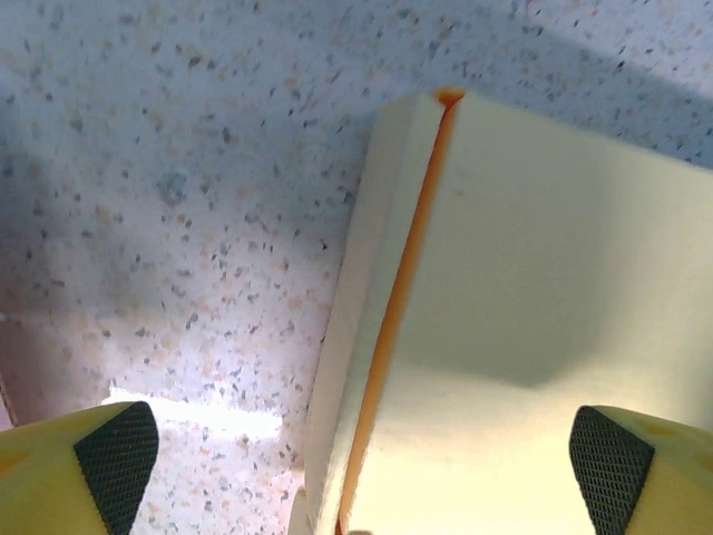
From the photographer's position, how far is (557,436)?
12.6 centimetres

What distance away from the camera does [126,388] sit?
0.402 ft

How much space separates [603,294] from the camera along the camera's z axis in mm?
120

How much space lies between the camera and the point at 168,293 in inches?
4.68

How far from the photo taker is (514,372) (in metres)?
0.118

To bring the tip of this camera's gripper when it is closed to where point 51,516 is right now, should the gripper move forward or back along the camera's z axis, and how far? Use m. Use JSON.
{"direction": "back", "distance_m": 0.030}

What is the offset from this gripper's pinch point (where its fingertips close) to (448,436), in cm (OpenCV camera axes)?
(2.4, 1.3, 2.6)

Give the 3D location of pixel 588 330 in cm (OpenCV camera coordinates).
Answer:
(6.5, 1.8, 12.0)

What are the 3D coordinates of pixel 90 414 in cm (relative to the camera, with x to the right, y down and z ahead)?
(-5.1, 2.8, 8.2)

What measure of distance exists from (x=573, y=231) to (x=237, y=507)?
133 millimetres

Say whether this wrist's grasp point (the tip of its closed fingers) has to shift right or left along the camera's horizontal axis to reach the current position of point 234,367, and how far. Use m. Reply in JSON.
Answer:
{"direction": "left", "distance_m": 0.037}

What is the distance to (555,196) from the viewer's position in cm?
11.2

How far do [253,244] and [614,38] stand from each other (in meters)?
0.125

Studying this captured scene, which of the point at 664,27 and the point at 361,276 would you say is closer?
the point at 361,276

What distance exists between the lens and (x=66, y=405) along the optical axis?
0.393 feet

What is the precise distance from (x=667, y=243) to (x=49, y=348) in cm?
17.5

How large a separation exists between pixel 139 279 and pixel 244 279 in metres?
0.028

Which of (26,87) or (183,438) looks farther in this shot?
(183,438)

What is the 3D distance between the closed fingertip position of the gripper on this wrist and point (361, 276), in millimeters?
34

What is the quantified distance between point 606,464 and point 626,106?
0.112m

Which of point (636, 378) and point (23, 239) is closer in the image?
point (23, 239)

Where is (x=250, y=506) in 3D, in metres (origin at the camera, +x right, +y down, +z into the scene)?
(-0.035, 0.078, 0.141)

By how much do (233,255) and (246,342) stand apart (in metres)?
0.026

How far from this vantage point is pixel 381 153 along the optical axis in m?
0.106

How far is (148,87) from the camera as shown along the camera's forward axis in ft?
0.348
